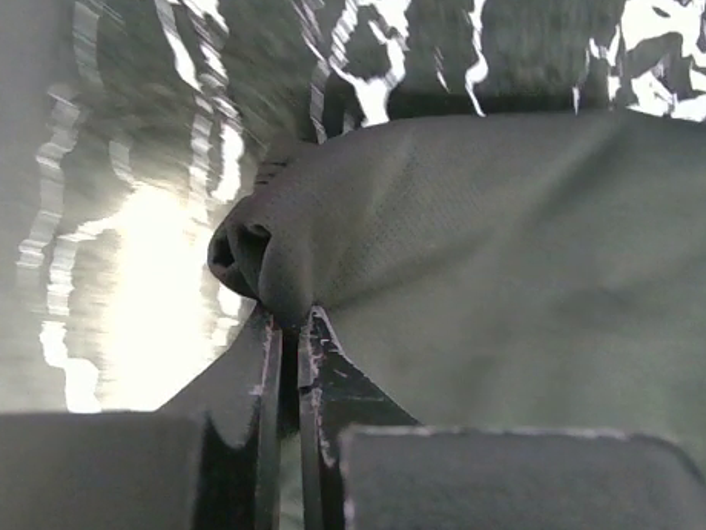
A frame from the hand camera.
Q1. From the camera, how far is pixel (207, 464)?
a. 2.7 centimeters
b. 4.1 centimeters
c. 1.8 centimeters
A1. b. 4.1 centimeters

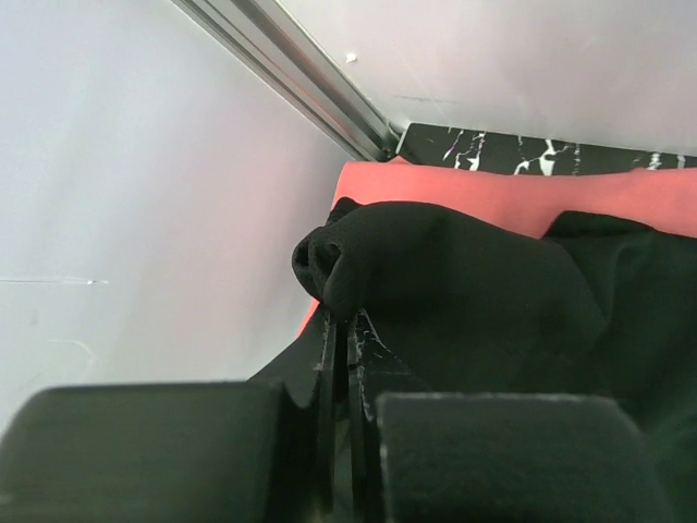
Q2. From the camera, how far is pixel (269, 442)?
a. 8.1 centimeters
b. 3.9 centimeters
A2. b. 3.9 centimeters

